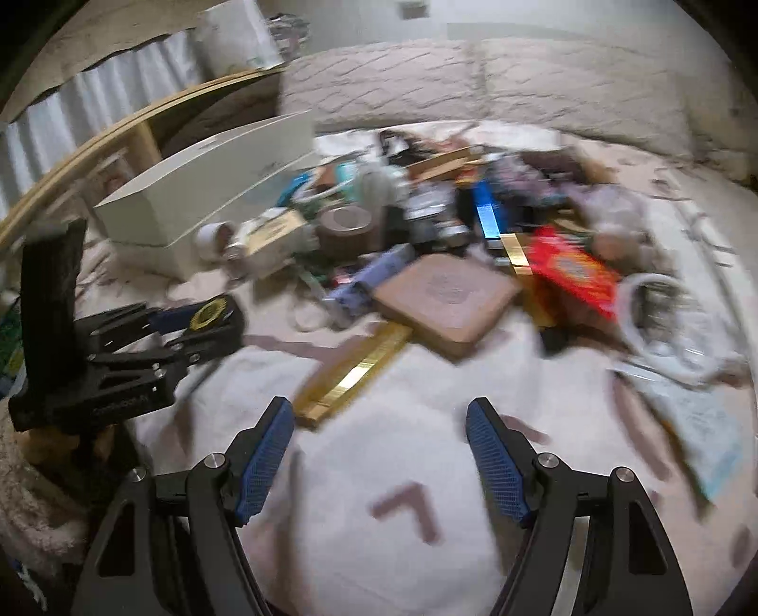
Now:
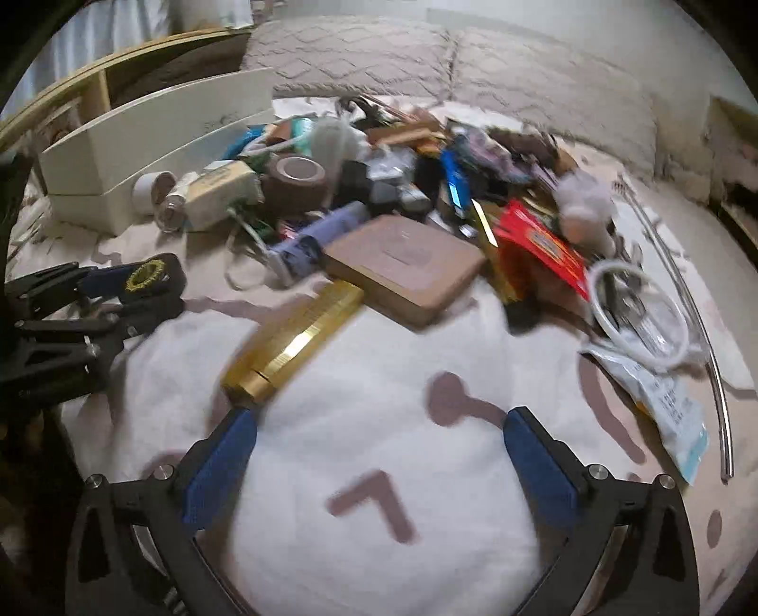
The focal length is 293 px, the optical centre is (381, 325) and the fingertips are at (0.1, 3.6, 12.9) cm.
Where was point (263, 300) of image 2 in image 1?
[324, 341]
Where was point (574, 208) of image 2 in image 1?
[604, 225]
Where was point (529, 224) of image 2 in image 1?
[559, 249]
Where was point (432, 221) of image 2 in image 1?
[470, 254]
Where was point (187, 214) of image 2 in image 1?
[251, 264]
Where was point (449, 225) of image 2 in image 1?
[487, 255]
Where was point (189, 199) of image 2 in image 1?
[251, 251]
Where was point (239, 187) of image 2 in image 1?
[296, 238]
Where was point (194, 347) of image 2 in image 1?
[263, 383]
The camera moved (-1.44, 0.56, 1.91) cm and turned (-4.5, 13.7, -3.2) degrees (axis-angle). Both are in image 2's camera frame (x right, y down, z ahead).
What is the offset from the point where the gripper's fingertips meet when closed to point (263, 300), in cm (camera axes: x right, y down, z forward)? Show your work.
Same point in image 1: (324, 341)
Lens distortion: too large to triangulate
Estimated depth ≈ 14.3 cm
Right of the camera ≈ -6.1 cm
Down from the camera ≈ -1.3 cm
From the fingertips = (right, down, depth) - fingertips = (-6.1, -1.3, 14.3) - (0.1, 3.6, 12.9) = (-6.2, -4.9, 1.4) cm
Between the fingers? no
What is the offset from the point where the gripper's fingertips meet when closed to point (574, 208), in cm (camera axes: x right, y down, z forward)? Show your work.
Same point in image 1: (604, 225)
Lens distortion: too large to triangulate
Estimated depth ≈ 15.7 cm
Right of the camera ≈ 13.2 cm
Down from the camera ≈ -8.1 cm
From the fingertips = (right, down, depth) - fingertips = (13.2, -8.1, 15.7) - (0.1, 3.6, 12.9) = (13.1, -11.7, 2.8) cm
Between the fingers? no
